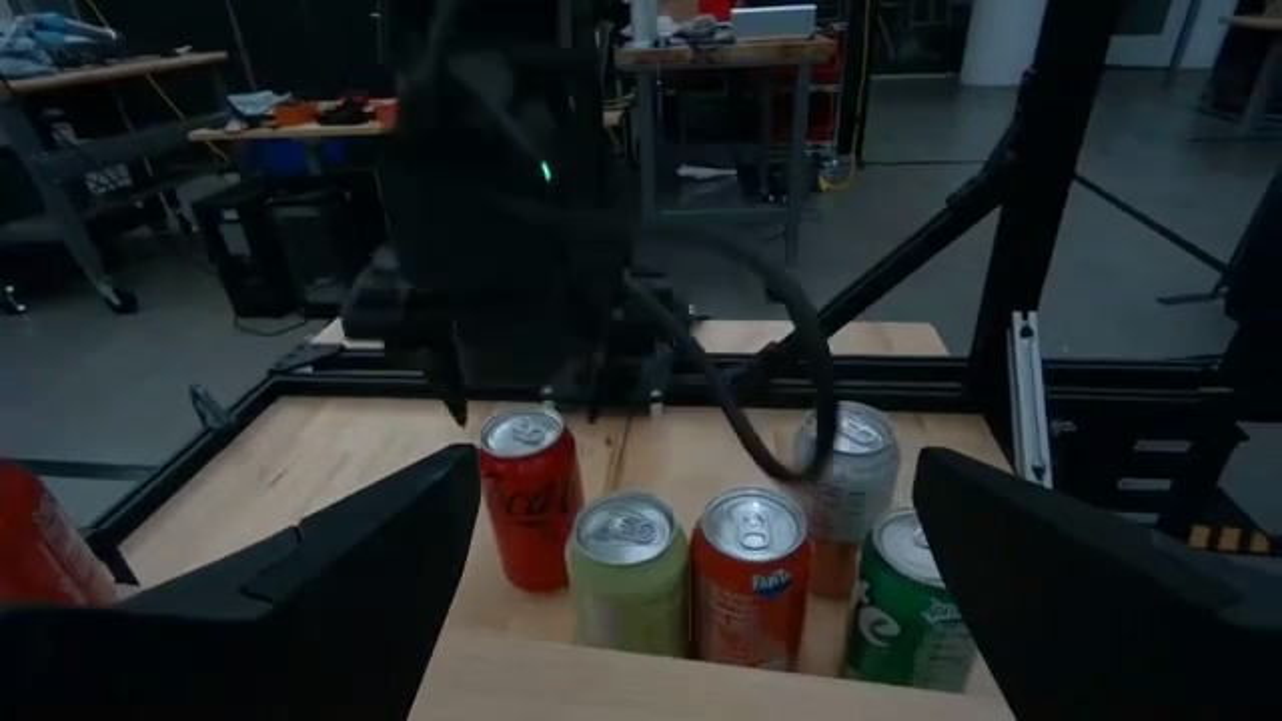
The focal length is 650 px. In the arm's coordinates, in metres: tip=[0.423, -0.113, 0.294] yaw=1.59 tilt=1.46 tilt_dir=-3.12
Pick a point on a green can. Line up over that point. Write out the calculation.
Green can: at (910, 643)
Spot straight below the gripper: below the image
Offset right in the image ≈ 0.112 m
Offset up in the image ≈ 0.129 m
Image right, in the arm's axes = (cos(yaw), sin(yaw)) = (cos(1.59), sin(1.59)) = (-0.019, 1.000)
Image up, in the arm's axes = (-sin(yaw), cos(yaw)) = (-1.000, -0.019)
Move = offset right × image right + offset up × image up = 0.112 × (-0.019, 1.000) + 0.129 × (-1.000, -0.019) = (-0.131, 0.110) m
New position = tip + move = (0.423, -0.113) + (-0.131, 0.110) = (0.292, -0.003) m
Distance to move = √((-0.131)² + 0.110²) = 0.171 m
Lined up before the move (within 0.02 m)? 0.171 ≥ 0.02, so no
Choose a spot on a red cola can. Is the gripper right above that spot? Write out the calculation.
Red cola can: at (531, 483)
Spot straight below the gripper: below the image
Offset right in the image ≈ -0.084 m
Offset up in the image ≈ 0.233 m
Image right, in the arm's axes = (cos(yaw), sin(yaw)) = (cos(1.59), sin(1.59)) = (-0.019, 1.000)
Image up, in the arm's axes = (-sin(yaw), cos(yaw)) = (-1.000, -0.019)
Move = offset right × image right + offset up × image up = -0.084 × (-0.019, 1.000) + 0.233 × (-1.000, -0.019) = (-0.231, -0.088) m
New position = tip + move = (0.423, -0.113) + (-0.231, -0.088) = (0.192, -0.201) m
Distance to move = √((-0.231)² + (-0.088)²) = 0.247 m
Lined up (within 0.02 m)? 0.247 ≥ 0.02, so no
